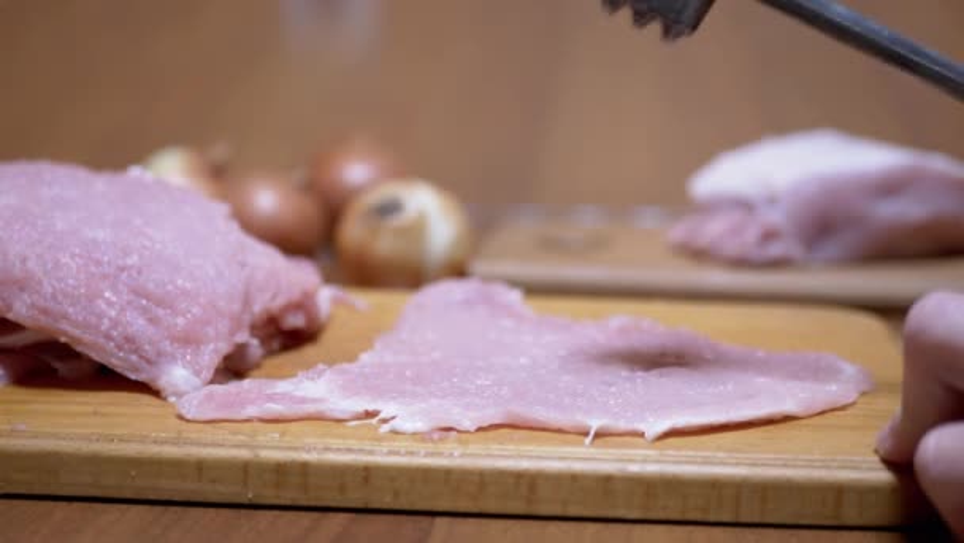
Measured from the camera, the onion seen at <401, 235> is 0.821 metres away.
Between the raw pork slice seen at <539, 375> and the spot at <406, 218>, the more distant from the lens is the spot at <406, 218>.
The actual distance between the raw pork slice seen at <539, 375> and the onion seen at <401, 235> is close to 0.217 metres.
